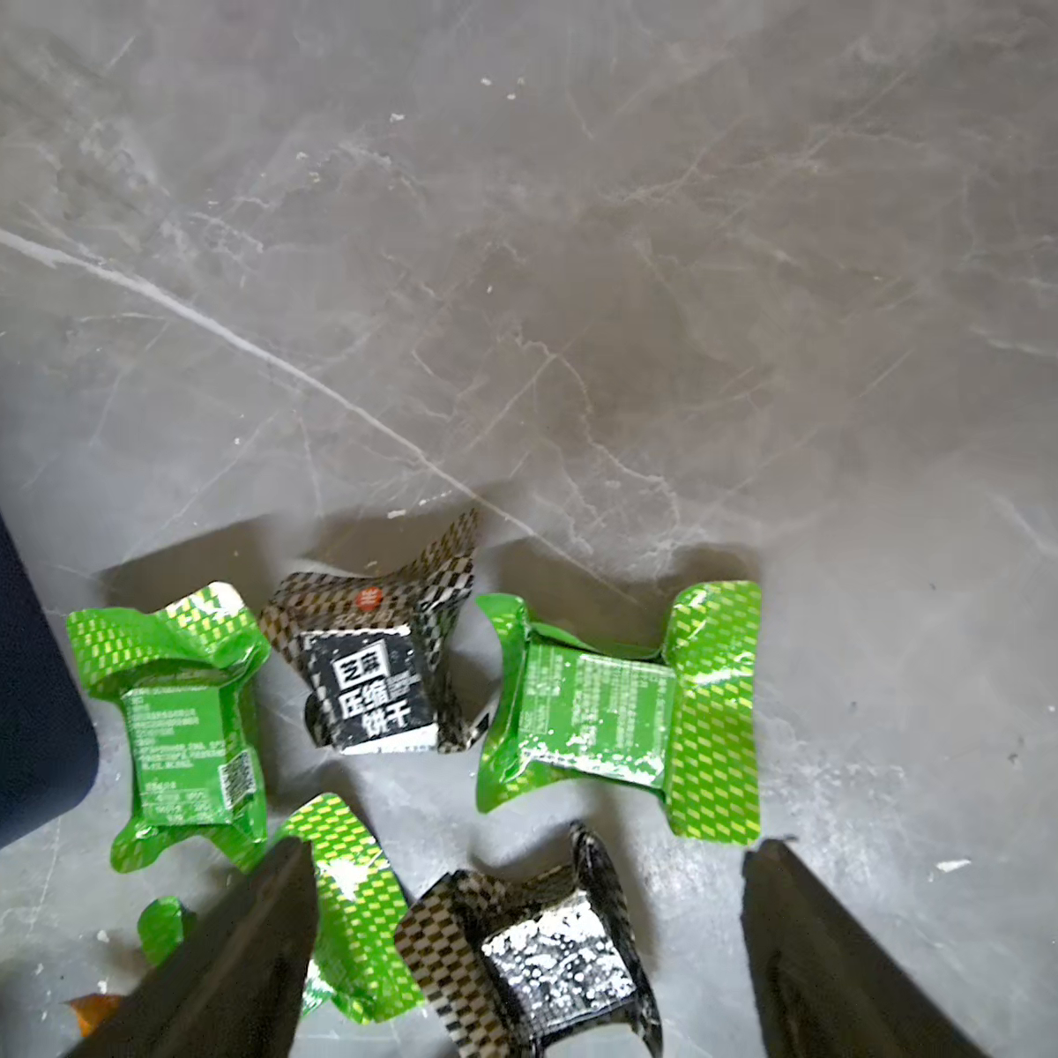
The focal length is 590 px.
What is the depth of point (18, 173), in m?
0.210
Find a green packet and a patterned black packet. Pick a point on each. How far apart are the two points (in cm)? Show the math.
Green packet: at (627, 714), depth ≈ 16.6 cm
Patterned black packet: at (356, 633), depth ≈ 16.1 cm
Offset across the image ≈ 7.8 cm
Depth offset = 16.6 - 16.1 = 0.5 cm
Straight-line distance = sqrt(offset across the image^2 + depth offset^2) = sqrt(7.8^2 + 0.5^2) = 7.8 cm
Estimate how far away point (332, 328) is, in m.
0.193
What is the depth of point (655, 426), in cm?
17.8
